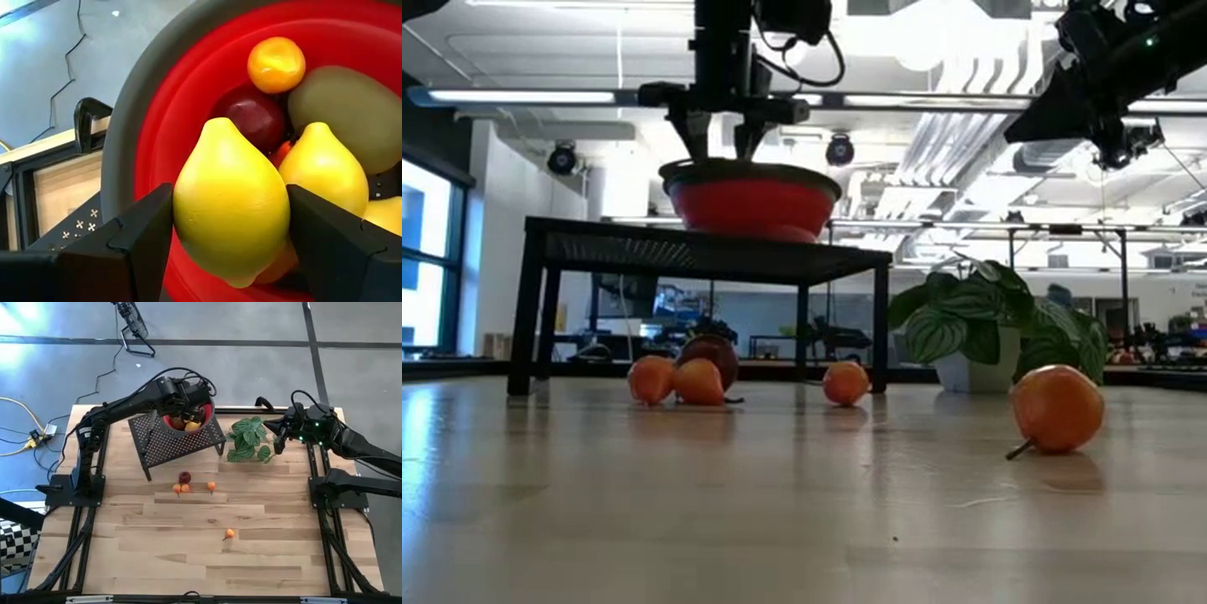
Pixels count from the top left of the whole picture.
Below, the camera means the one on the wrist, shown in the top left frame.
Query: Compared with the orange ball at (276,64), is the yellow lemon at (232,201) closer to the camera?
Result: yep
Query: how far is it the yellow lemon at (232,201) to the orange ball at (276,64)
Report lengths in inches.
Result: 3.7 inches
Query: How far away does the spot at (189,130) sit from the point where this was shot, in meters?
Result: 0.167 meters
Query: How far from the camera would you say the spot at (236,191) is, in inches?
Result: 3.3 inches
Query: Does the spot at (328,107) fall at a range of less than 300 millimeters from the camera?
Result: yep
